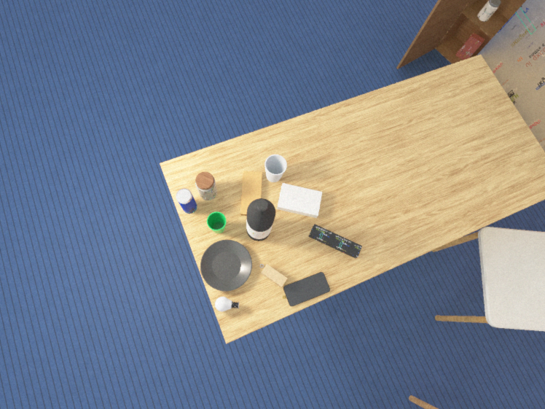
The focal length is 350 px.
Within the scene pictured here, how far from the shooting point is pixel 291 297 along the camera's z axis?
121.5 cm

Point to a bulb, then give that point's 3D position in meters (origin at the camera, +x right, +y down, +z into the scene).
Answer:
[225,304], at (-0.155, 0.330, 1.158)

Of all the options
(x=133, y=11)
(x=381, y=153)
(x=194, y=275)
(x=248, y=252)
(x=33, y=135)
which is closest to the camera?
(x=248, y=252)

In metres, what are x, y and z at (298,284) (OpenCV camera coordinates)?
(0.092, 0.282, 1.230)

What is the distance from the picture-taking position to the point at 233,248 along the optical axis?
1249mm

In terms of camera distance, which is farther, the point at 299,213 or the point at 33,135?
the point at 33,135

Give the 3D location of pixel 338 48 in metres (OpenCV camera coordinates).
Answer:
(0.446, -1.051, 2.382)

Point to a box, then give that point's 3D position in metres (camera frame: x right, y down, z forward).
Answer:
[335, 241], at (0.227, 0.134, 1.257)

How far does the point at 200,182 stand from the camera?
118.7 cm

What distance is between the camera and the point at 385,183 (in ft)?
4.52

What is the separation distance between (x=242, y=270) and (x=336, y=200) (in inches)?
17.41

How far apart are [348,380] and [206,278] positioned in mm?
1064

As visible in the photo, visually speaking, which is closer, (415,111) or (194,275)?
(415,111)

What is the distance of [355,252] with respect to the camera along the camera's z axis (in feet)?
4.10

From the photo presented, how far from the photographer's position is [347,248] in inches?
49.31

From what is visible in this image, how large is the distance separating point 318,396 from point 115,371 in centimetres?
100.9

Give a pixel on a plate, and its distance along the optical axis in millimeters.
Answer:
[226,265], 1236 millimeters

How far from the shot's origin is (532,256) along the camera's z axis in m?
1.56

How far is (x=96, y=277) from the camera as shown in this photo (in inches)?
72.48

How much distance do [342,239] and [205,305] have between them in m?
0.93
